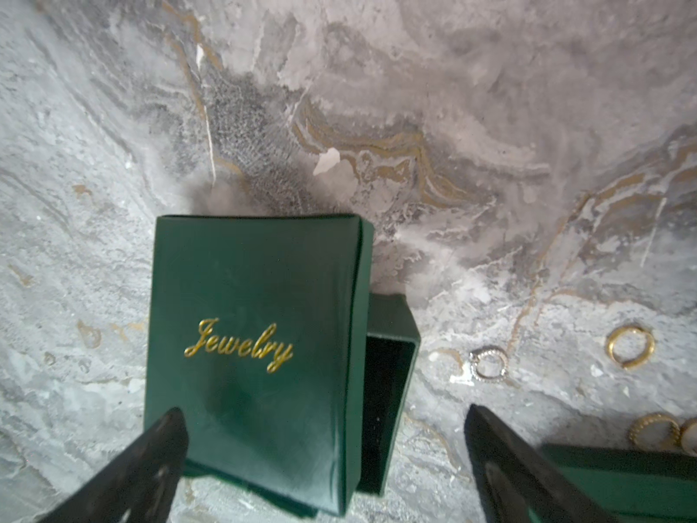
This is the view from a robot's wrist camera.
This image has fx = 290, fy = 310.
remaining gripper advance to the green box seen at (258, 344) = 0.01 meters
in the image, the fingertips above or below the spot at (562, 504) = above
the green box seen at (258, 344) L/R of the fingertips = left
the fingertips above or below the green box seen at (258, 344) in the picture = below
